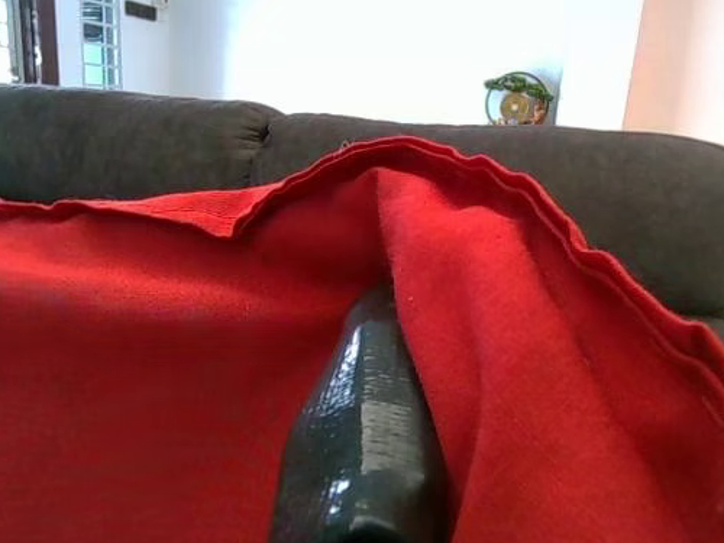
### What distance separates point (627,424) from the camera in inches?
approximately 2.5 inches

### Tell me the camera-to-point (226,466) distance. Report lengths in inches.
approximately 3.7 inches

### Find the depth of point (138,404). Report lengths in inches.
approximately 3.9 inches

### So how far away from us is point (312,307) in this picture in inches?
approximately 3.9 inches

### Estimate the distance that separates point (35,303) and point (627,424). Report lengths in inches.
approximately 3.8 inches

